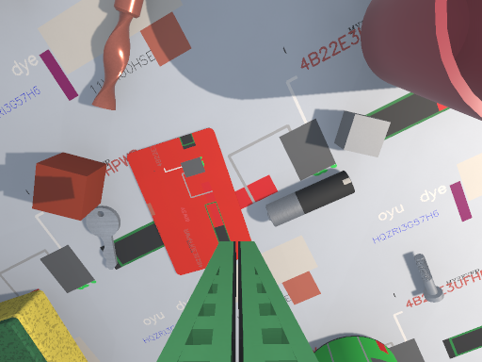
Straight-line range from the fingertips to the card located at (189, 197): 0.104 metres.
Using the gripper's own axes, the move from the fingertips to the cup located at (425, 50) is 0.056 metres right, 0.059 metres up and 0.017 metres forward.
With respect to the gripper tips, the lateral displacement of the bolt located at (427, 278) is 0.120 metres right.
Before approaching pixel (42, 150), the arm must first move 0.113 metres left and 0.010 metres up.
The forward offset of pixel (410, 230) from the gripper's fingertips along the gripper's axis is 0.097 metres.
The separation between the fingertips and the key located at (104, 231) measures 0.133 metres.
